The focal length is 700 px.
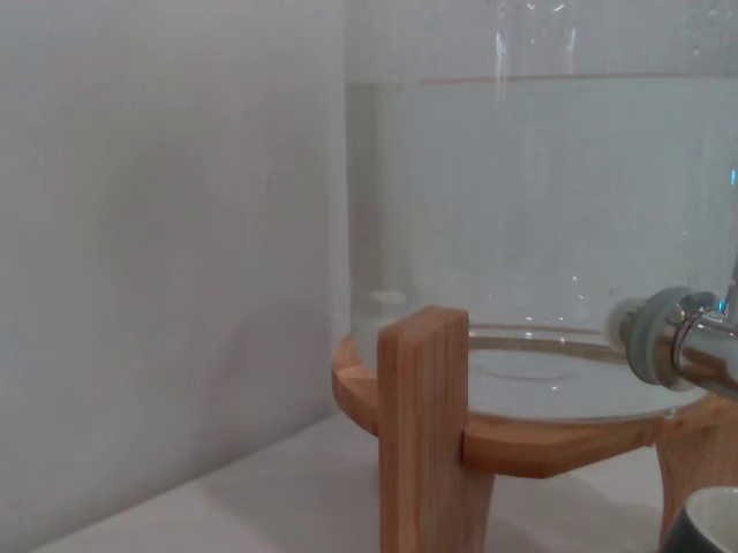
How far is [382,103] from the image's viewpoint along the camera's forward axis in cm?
23.6

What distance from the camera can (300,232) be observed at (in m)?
0.432

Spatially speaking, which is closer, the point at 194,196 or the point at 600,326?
the point at 600,326

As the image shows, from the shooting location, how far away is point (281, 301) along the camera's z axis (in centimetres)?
43.2

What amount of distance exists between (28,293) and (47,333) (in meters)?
0.022

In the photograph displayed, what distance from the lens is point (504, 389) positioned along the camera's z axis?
0.253 meters

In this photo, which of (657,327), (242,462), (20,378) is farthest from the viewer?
(242,462)

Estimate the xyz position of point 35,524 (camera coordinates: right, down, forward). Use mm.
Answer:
(-158, 119, 344)

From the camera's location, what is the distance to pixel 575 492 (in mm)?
381

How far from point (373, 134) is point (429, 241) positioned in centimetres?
4.2

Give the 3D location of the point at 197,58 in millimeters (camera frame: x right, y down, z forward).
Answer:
(-82, -112, 355)

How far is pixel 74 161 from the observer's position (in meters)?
0.321

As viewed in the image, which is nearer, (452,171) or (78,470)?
(452,171)

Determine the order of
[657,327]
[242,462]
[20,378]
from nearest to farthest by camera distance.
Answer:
1. [657,327]
2. [20,378]
3. [242,462]

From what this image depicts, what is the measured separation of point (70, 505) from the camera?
1.167 ft

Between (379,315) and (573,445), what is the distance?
0.080m

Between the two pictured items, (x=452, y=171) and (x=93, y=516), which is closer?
(x=452, y=171)

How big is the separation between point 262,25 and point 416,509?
275 mm

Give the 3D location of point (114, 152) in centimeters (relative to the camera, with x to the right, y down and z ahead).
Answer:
(-11.6, -6.0, 33.4)

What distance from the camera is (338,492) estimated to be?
382mm

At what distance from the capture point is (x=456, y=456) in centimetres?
22.4

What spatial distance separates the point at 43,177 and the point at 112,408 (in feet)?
0.401

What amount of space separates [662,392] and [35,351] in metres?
0.266
